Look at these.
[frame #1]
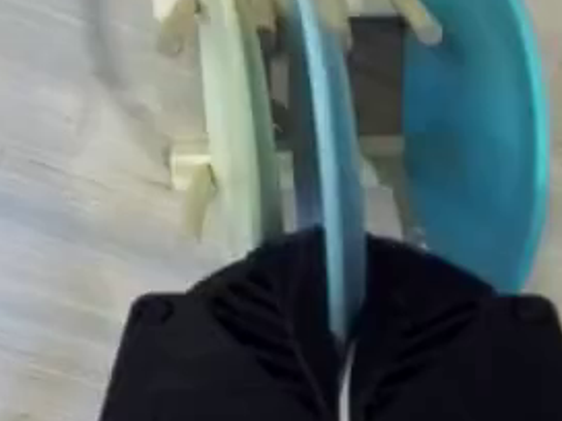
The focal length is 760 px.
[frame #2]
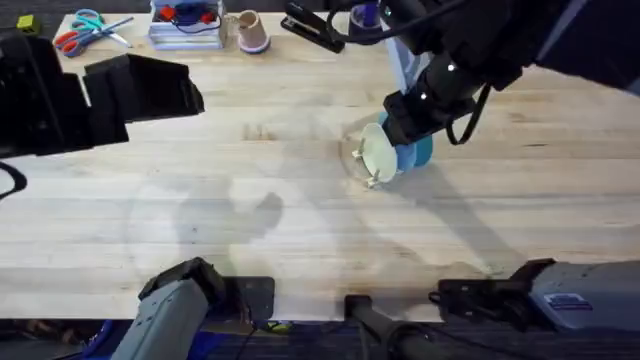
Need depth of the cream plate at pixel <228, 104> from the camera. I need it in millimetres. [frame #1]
The depth is 197 millimetres.
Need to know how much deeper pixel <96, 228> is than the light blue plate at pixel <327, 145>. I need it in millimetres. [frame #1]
158 millimetres farther.
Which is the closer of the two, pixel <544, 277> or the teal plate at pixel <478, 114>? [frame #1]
The nearer one is the teal plate at pixel <478, 114>.
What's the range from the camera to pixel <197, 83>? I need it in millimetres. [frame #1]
Close to 299 millimetres.
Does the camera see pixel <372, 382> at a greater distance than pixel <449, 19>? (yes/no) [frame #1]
No
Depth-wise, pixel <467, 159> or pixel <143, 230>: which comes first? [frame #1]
Pixel <467, 159>, it seems.
